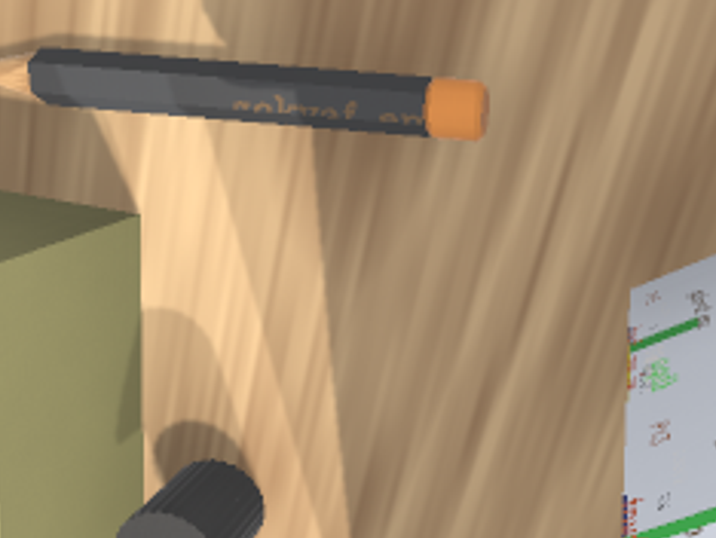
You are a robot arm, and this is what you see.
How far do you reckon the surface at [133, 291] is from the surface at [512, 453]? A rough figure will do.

79 mm

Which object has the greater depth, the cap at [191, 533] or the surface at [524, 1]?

the cap at [191, 533]

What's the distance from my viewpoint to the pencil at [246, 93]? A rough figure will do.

149 mm

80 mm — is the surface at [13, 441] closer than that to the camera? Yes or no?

no

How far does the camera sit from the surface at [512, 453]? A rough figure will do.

161 mm

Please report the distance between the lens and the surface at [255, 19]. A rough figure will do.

155 mm

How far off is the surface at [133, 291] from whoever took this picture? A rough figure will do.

174 mm

